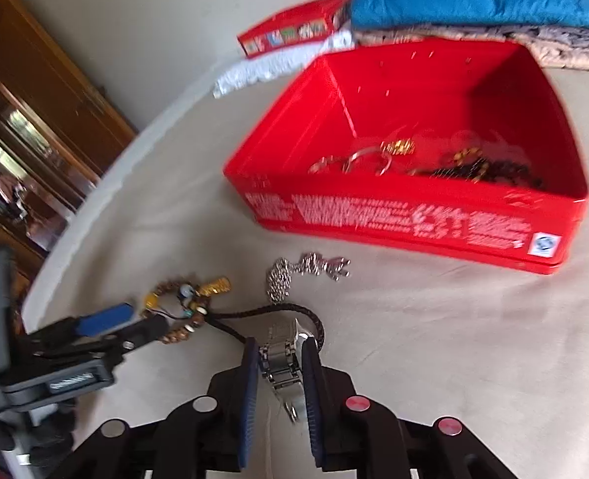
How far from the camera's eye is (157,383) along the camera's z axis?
0.22 m

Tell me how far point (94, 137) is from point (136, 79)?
0.58 m

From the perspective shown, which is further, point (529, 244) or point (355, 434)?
point (529, 244)

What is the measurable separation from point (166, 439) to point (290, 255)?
190 mm

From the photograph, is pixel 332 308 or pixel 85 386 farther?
pixel 332 308

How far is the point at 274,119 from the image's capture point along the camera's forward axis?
0.27 m

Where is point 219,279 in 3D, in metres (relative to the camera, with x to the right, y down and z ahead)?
(-0.064, 0.033, 0.253)

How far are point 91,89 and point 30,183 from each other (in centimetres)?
310.2

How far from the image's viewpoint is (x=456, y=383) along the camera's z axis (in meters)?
0.14

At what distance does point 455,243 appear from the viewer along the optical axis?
0.552 ft

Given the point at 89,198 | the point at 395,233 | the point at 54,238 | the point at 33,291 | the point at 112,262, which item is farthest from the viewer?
the point at 54,238

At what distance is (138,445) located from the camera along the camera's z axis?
0.06 m

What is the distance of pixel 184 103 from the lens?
69.6cm

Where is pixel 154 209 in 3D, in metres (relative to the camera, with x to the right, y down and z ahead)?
(-0.196, -0.046, 0.395)

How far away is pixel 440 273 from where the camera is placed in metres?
0.18

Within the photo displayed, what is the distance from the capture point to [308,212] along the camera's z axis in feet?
0.71

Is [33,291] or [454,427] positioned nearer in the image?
[454,427]

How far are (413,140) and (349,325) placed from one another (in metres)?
0.19

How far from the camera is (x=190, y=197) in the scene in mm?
366

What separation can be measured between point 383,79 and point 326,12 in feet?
0.92

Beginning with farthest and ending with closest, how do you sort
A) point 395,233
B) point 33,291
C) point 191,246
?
point 33,291 > point 191,246 > point 395,233

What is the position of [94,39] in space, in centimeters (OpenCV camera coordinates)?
(-88.2, -94.9, 93.9)

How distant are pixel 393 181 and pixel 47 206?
4800mm
